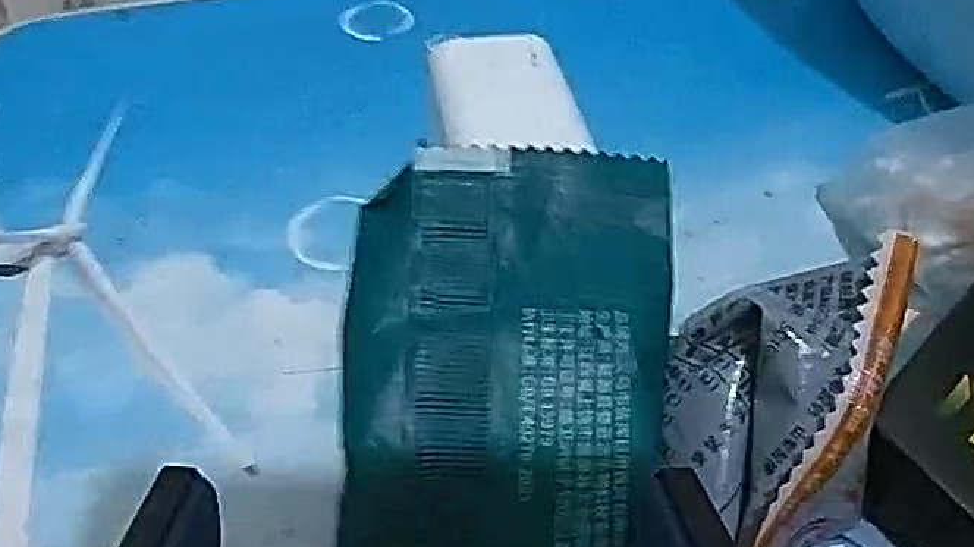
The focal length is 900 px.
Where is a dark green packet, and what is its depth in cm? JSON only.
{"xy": [505, 418], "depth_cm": 12.7}
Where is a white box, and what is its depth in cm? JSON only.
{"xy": [505, 96], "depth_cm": 15.6}
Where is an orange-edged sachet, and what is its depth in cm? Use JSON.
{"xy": [828, 418], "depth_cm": 11.4}
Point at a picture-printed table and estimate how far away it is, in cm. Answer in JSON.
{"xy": [65, 389], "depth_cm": 15.9}
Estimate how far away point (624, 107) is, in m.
0.217
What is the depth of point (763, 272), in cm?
18.0
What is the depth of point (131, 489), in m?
0.145
